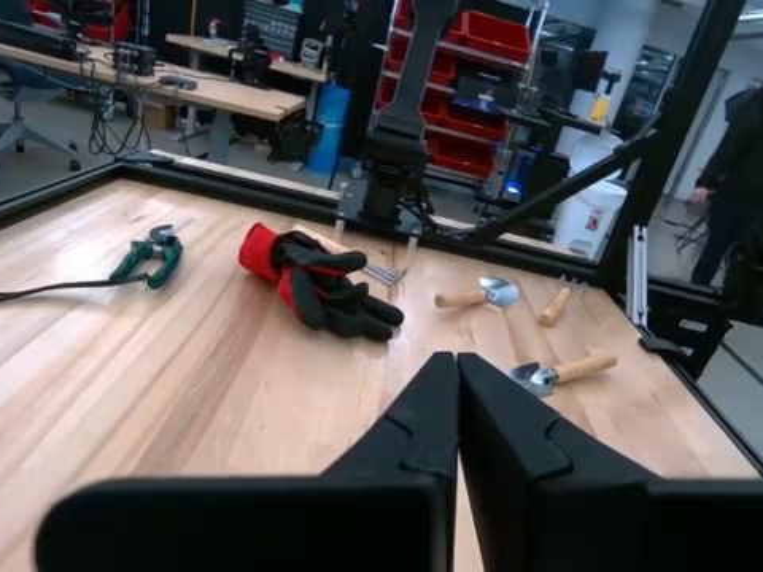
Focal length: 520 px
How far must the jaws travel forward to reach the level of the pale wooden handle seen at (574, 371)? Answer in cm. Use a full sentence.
In the gripper's forward direction, the gap from the tips to the pale wooden handle seen at (574, 371) measures 34.6 cm.

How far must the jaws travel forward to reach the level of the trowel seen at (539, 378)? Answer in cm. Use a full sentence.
In the gripper's forward direction, the gap from the tips to the trowel seen at (539, 378) measures 32.3 cm.

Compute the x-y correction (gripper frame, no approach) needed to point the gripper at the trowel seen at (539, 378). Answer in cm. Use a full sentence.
Aligning the claw with the trowel seen at (539, 378) in the tool frame takes 10.7 cm right and 18.3 cm down.

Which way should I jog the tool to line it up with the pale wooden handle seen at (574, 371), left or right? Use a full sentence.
For alignment with the pale wooden handle seen at (574, 371), the direction of travel is right.

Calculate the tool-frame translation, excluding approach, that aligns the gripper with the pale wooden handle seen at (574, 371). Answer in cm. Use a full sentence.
To line the gripper up with the pale wooden handle seen at (574, 371) in its own frame, it should move 14.7 cm right and 18.8 cm down.

